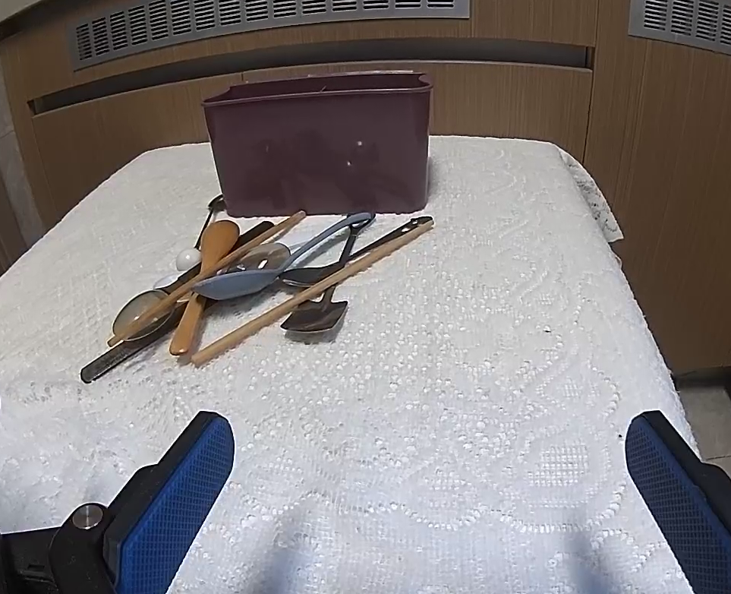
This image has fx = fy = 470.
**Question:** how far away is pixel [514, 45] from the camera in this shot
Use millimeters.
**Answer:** 474

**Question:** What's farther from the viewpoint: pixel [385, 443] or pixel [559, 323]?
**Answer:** pixel [559, 323]

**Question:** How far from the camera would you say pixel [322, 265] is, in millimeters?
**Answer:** 331

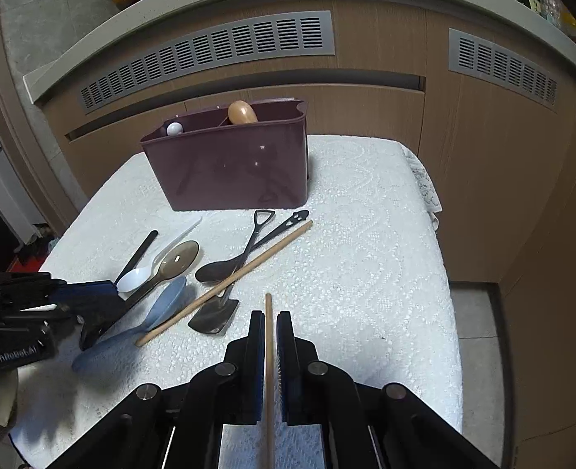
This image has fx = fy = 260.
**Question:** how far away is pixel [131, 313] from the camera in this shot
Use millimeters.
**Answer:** 207

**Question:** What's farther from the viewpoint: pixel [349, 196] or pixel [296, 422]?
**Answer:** pixel [349, 196]

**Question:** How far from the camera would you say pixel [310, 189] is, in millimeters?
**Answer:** 314

